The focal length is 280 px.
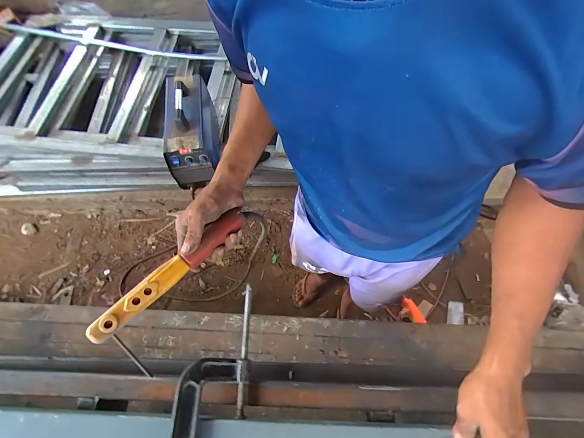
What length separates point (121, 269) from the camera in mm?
1500

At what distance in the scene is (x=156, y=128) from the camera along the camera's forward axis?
1.69 meters

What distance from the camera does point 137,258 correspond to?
4.987 ft

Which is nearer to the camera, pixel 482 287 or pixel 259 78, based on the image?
pixel 259 78

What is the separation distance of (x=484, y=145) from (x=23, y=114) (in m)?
1.98

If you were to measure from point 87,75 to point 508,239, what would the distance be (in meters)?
2.07

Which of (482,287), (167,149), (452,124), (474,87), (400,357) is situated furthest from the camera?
(482,287)

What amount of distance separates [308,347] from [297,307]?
2.347ft

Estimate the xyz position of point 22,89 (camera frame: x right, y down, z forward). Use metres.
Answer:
(-1.492, -0.715, 1.568)

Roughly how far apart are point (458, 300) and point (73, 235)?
2.02m

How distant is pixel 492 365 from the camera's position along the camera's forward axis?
0.35 metres

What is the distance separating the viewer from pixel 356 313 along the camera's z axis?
136.9 cm

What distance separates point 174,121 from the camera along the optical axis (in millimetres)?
944

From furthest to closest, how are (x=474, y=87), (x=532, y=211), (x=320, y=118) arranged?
1. (x=532, y=211)
2. (x=320, y=118)
3. (x=474, y=87)

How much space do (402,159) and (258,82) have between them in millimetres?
174

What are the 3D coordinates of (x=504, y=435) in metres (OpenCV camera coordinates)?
(0.248, 0.252, 0.330)

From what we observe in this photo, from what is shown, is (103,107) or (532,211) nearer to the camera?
(532,211)

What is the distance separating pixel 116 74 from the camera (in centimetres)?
158.3

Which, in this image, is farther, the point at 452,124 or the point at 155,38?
the point at 155,38

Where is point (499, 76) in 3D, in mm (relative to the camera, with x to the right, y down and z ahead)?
(130, -89, 177)

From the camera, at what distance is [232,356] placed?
65.4 centimetres

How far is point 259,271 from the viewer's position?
1462 millimetres

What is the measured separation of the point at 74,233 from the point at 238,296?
1.00 meters
